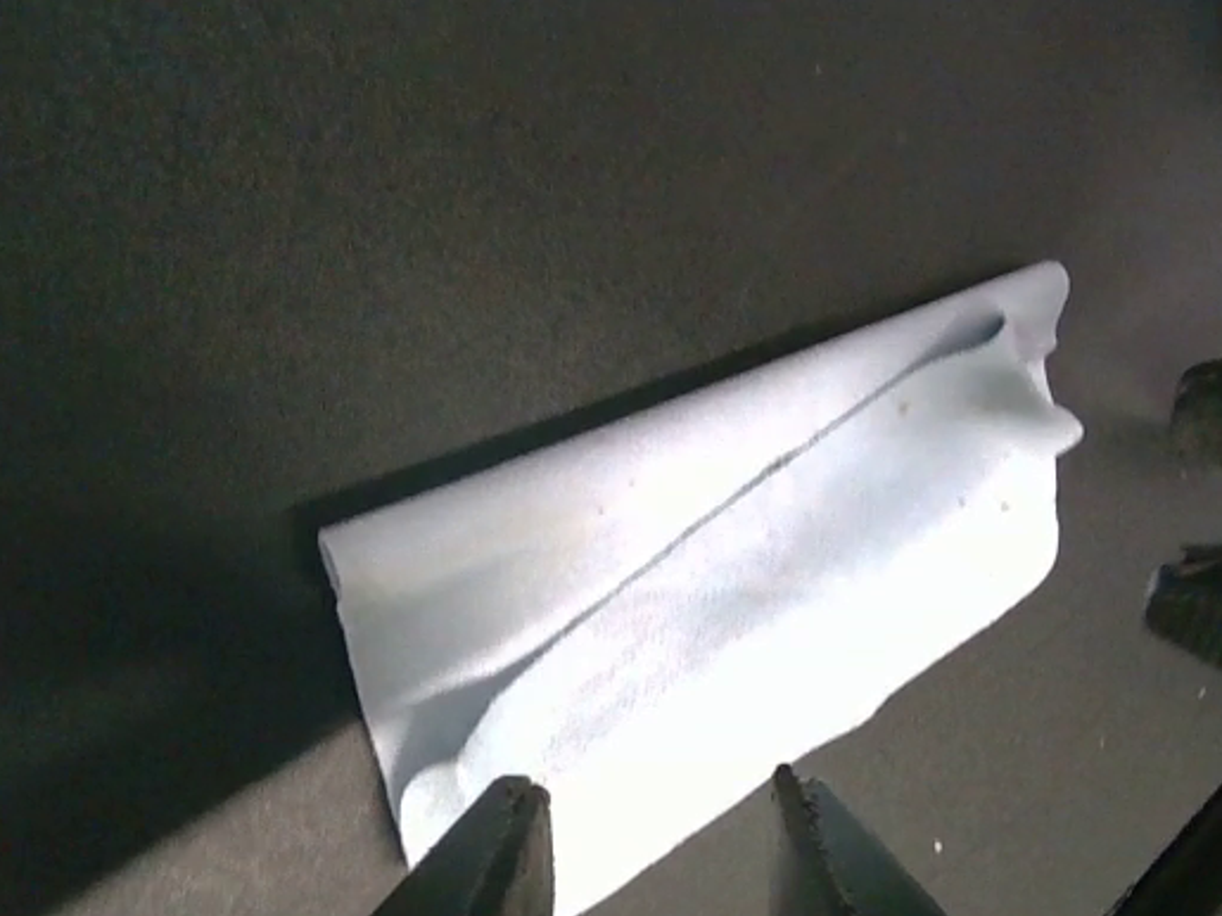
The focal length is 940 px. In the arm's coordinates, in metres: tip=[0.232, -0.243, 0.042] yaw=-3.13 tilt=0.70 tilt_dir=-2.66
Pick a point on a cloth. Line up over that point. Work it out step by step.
Cloth: at (634, 615)
Going straight down, the gripper lands at: (517, 725)
Offset right in the picture ~ 0.018 m
Offset up in the picture ~ 0.013 m
Picture right, in the arm's axes = (cos(yaw), sin(yaw)) = (cos(-3.13), sin(-3.13)) = (-1.000, -0.012)
Picture up, in the arm's axes = (-sin(yaw), cos(yaw)) = (0.012, -1.000)
Move = offset right * picture right + offset up * picture up = 0.018 * (-1.000, -0.012) + 0.013 * (0.012, -1.000) = (-0.018, -0.013) m
Goal = tip + move = (0.232, -0.243) + (-0.018, -0.013) = (0.214, -0.256) m
Distance to move = sqrt((-0.018)**2 + (-0.013)**2) = 0.022 m
Lined up already (within 0.02 m)? 0.022 >= 0.02, so no
